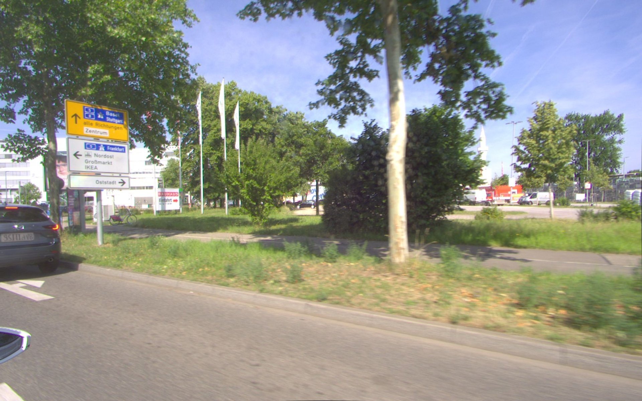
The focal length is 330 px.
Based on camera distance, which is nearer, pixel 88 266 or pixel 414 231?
pixel 88 266

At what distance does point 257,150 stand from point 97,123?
8.39m

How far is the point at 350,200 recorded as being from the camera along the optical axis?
46.6 ft

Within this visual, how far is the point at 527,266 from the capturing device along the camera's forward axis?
7.39 meters

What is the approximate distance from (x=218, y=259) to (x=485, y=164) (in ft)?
34.6

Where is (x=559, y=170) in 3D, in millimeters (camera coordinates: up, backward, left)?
(1823, -17210, -12498)

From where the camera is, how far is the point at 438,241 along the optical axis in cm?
1152

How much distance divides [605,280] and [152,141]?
16.8 meters

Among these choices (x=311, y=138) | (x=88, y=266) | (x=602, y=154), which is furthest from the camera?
(x=602, y=154)

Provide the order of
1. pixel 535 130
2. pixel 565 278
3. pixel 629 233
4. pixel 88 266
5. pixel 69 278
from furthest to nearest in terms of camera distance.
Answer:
pixel 535 130 → pixel 629 233 → pixel 88 266 → pixel 69 278 → pixel 565 278

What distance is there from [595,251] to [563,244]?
830 mm

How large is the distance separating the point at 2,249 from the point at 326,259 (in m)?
6.88

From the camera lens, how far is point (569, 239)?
10.1 m

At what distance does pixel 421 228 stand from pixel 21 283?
11844 mm

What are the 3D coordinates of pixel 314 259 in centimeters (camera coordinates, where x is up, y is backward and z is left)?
(-131, -843, 18)

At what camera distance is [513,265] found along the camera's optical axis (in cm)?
775

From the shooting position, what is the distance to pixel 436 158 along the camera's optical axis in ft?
39.8

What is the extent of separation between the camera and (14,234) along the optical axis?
7092 millimetres

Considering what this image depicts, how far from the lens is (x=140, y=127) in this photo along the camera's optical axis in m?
16.4

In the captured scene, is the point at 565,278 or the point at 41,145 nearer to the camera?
the point at 565,278

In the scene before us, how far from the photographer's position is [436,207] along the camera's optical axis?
12497 mm

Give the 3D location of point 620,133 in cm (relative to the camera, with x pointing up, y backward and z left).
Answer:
(1710, -7997, -7292)

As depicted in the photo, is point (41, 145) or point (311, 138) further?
point (311, 138)
